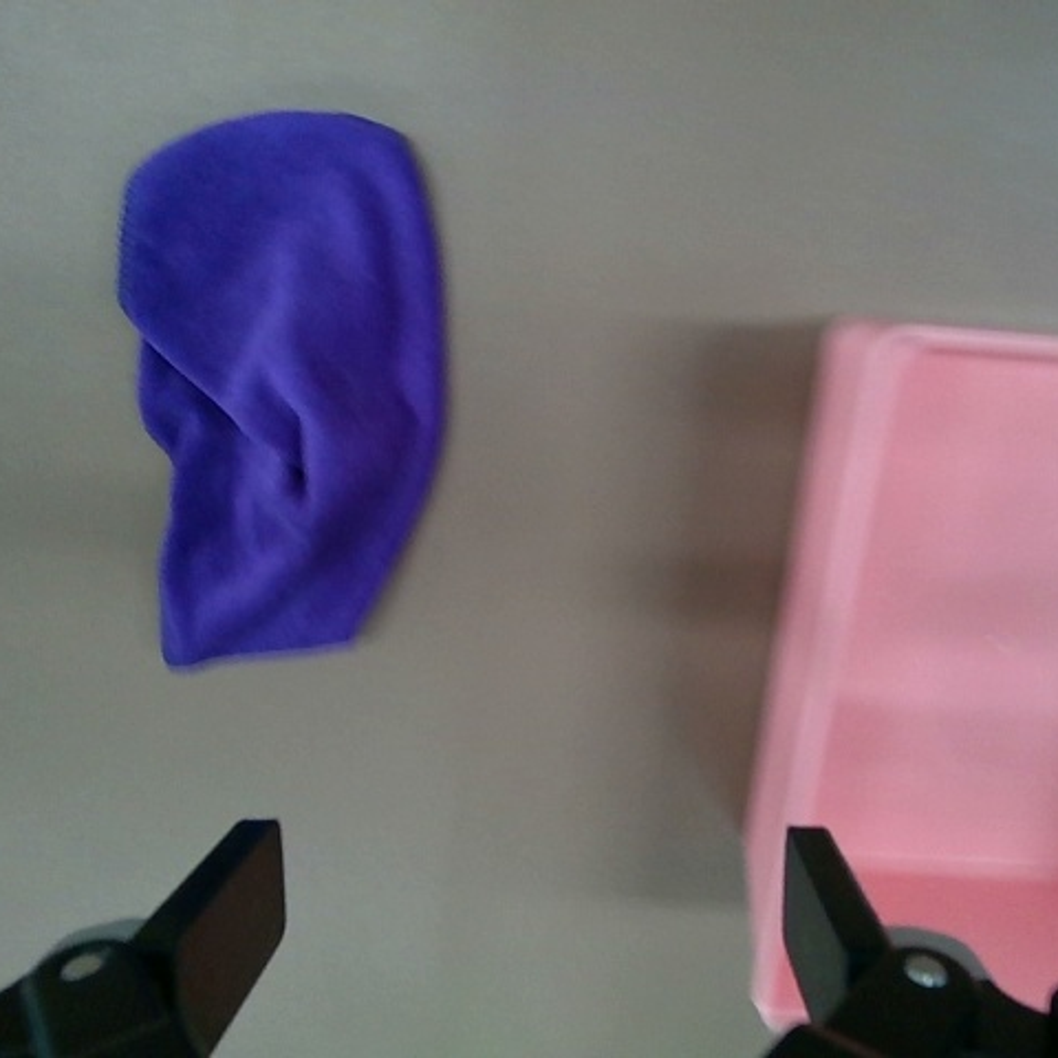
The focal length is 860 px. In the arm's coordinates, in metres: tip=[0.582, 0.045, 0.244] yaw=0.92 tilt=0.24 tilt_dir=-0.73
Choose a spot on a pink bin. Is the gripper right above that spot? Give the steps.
Pink bin: at (1030, 710)
Going straight down, the gripper lands at: (579, 473)
Offset right in the picture ≈ 0.233 m
Offset up in the picture ≈ -0.131 m
Picture right, in the arm's axes = (cos(yaw), sin(yaw)) = (cos(0.92), sin(0.92)) = (0.606, 0.796)
Picture up, in the arm's axes = (-sin(yaw), cos(yaw)) = (-0.796, 0.606)
Move = offset right × picture right + offset up × picture up = 0.233 × (0.606, 0.796) + (-0.131) × (-0.796, 0.606) = (0.245, 0.106) m
Target = tip + move = (0.582, 0.045) + (0.245, 0.106) = (0.827, 0.151) m
Length of the move = √(0.245² + 0.106²) = 0.267 m
Lined up (within 0.02 m)? 0.267 ≥ 0.02, so no
